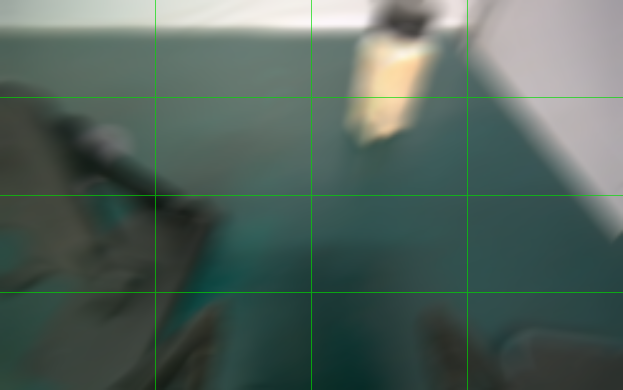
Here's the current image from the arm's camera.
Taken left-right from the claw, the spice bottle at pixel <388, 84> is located 5.6 centimeters to the right.
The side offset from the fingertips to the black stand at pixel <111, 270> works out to 10.5 centimeters to the left.
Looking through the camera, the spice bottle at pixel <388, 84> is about 18.0 centimeters away.
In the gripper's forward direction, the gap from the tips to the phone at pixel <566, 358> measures 0.9 centimeters.
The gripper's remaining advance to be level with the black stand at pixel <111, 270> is 2.0 centimeters.
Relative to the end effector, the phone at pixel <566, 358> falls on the right.
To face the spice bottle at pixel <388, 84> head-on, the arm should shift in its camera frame up.
